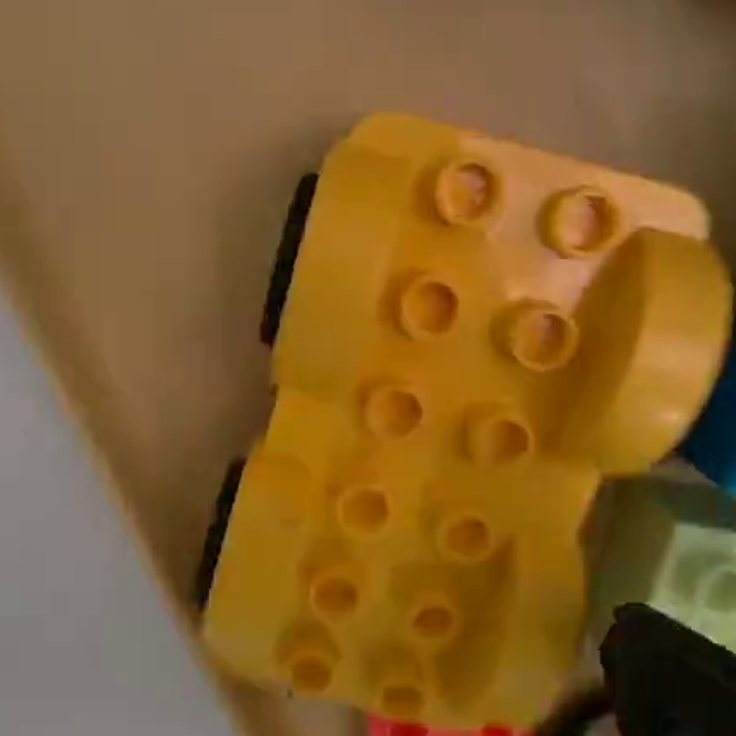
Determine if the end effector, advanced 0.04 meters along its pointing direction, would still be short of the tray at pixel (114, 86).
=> yes
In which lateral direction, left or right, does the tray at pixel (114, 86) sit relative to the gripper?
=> left
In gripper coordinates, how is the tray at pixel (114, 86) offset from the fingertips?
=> 0.030 meters left, 0.071 meters up, 0.062 meters forward
